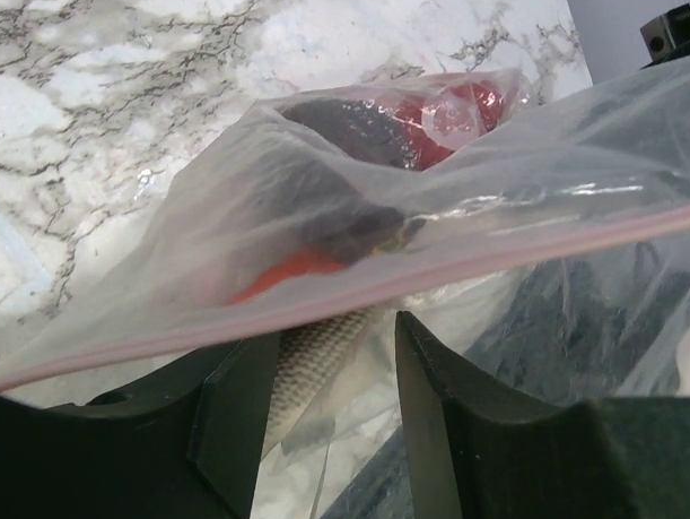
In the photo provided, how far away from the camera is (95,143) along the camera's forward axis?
206mm

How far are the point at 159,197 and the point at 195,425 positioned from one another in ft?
0.564

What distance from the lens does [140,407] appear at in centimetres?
6.8

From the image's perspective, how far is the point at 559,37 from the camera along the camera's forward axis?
49.0 centimetres

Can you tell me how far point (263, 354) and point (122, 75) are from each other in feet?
0.556

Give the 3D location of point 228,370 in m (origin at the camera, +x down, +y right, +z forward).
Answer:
(0.023, -0.024, 0.093)

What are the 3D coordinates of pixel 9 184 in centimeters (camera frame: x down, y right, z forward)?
(-3.1, -14.0, 18.6)

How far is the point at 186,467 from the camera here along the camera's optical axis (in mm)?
70

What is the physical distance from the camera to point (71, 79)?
203 millimetres

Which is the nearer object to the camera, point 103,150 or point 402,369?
point 402,369

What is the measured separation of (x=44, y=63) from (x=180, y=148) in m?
0.065

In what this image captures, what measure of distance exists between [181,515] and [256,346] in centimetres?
4.9

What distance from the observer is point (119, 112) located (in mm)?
213

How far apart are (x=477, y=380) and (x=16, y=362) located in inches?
7.26

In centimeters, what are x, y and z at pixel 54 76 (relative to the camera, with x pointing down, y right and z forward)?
(-8.2, -13.0, 19.9)

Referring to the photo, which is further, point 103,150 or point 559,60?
point 559,60

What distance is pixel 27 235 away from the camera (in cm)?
18.8

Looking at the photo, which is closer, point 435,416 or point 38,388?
point 435,416

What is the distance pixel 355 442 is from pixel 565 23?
1.674 ft

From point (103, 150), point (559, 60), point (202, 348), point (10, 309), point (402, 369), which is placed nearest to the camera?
point (202, 348)

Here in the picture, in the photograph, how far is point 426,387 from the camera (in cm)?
8.7

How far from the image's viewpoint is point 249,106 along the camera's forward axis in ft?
0.835

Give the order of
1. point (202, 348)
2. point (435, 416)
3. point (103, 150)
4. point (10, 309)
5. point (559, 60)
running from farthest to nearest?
point (559, 60), point (103, 150), point (10, 309), point (202, 348), point (435, 416)
